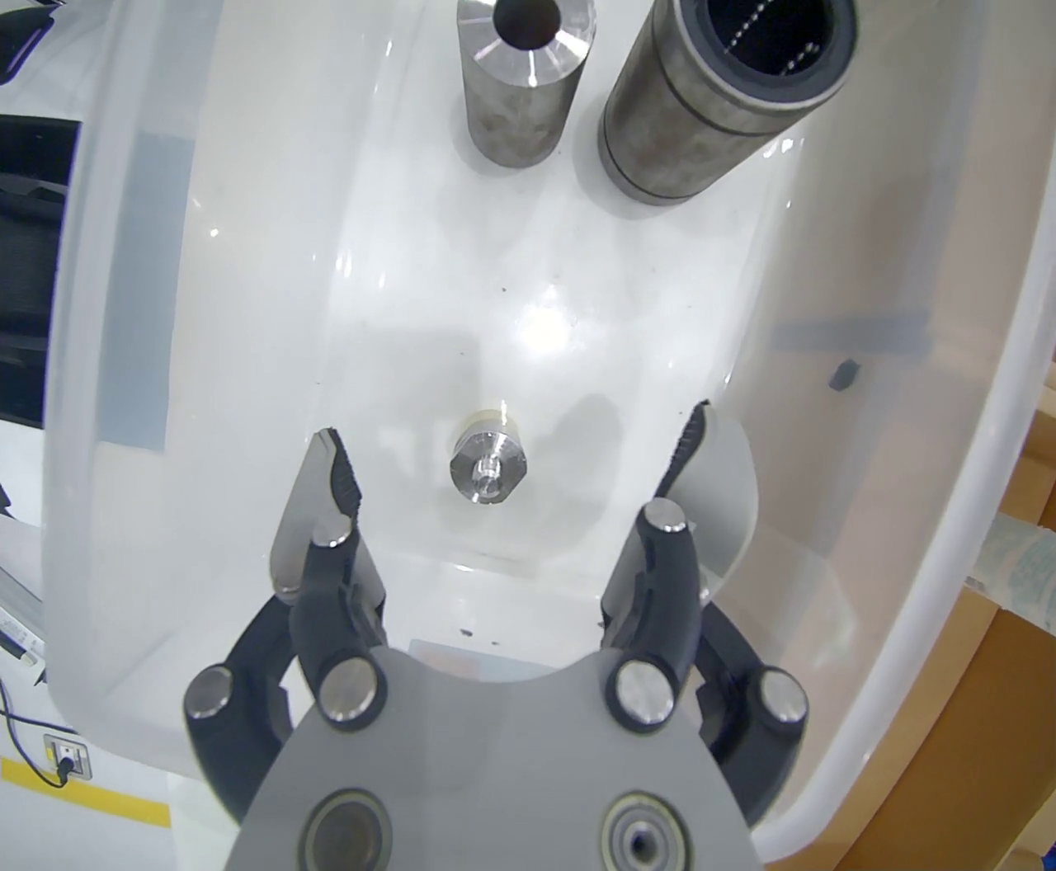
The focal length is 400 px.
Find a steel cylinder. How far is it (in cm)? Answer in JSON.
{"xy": [525, 73], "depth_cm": 10.3}
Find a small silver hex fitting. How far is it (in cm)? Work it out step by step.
Location: (487, 469)
Edges: (451, 474), (520, 444)
Size in the image = √((520 − 451)² + (474 − 444)²) = 75 px
Physical size ≈ 2.5 cm
Distance from the camera = focal length × physical size ÷ size in the image = 400 × 2.5 ÷ 75 = 13.3 cm
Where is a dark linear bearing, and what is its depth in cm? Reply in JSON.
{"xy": [719, 89], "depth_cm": 8.7}
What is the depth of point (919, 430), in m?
0.093
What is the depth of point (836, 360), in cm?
12.3
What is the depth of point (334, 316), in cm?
16.1
